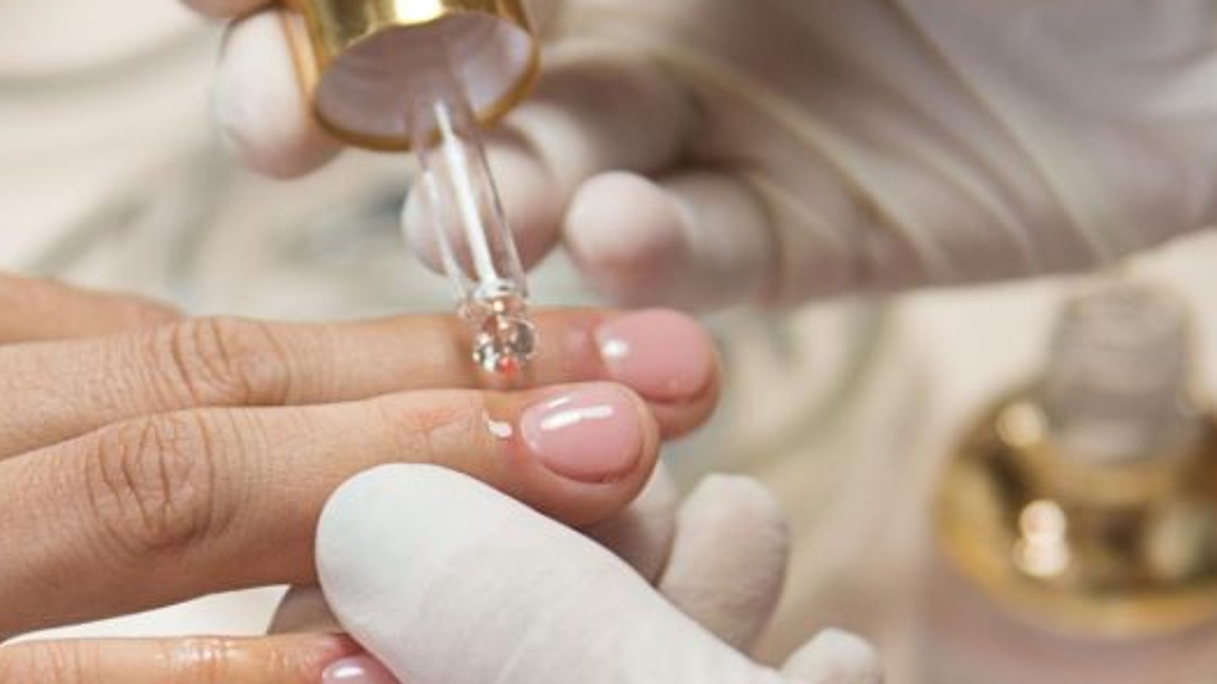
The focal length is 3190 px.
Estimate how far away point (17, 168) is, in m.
0.461
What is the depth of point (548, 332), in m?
0.316
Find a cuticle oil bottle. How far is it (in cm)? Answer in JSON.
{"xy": [1099, 562], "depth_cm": 36.6}
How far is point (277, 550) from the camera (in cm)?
30.8
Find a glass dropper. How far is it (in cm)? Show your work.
Location: (471, 226)
Endpoints: (427, 66), (513, 386)
Span in the image = sqrt((513 - 427)**2 + (386 - 66)**2) = 331 px
Physical span ~ 3.4 cm
Distance = focal length * physical span / span in the image = 3190 * 3.4 / 331 = 32.8 cm
